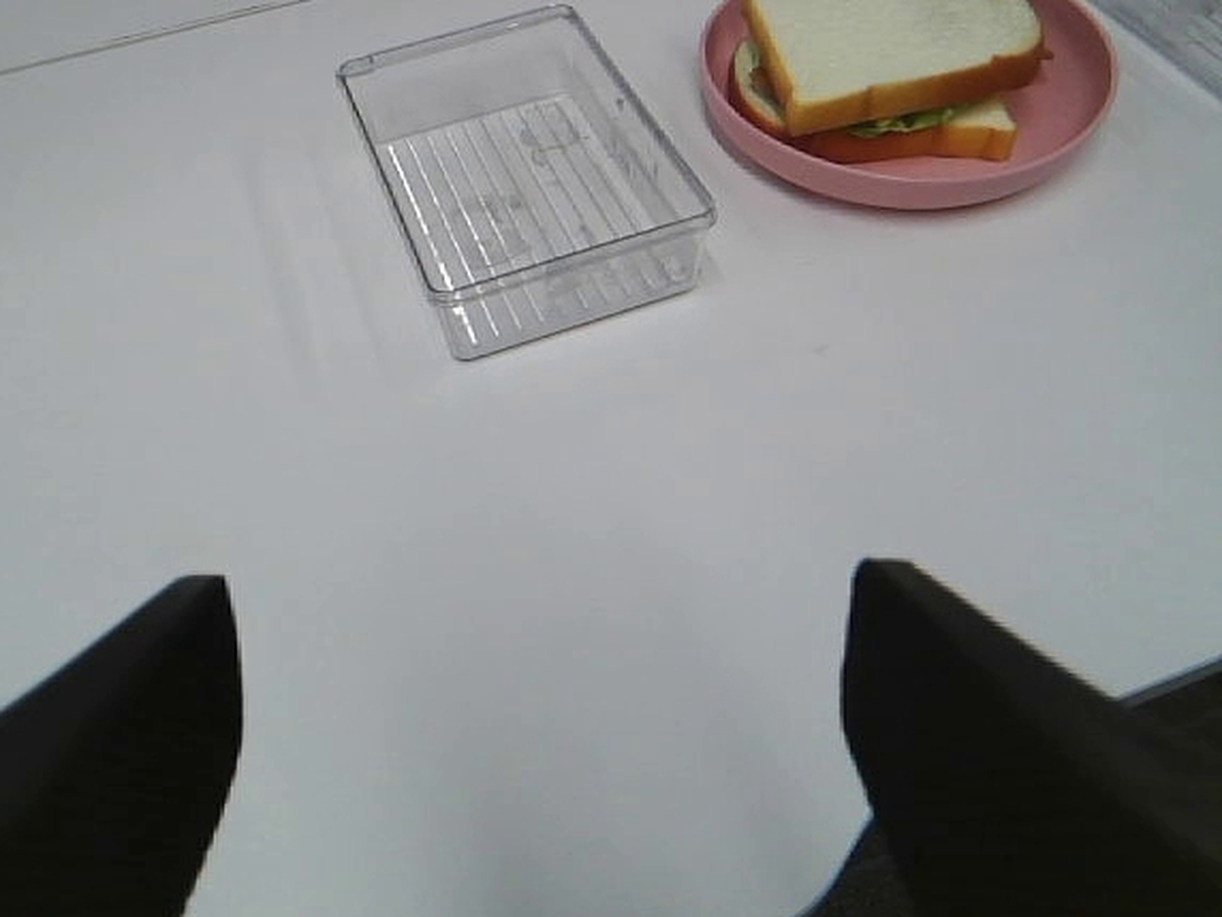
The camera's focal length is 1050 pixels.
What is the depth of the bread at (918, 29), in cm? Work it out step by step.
True size ≈ 13.3 cm
Opposite edges: (765, 60), (1029, 7)
Size in the image = sqrt((1029 - 765)^2 + (60 - 7)^2) = 269 px
Depth = focal length * true size / size in the image = 1050 * 13.3 / 269 = 51.9 cm
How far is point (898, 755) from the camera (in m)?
0.107
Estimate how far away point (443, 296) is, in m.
0.448
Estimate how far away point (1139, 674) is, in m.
0.363
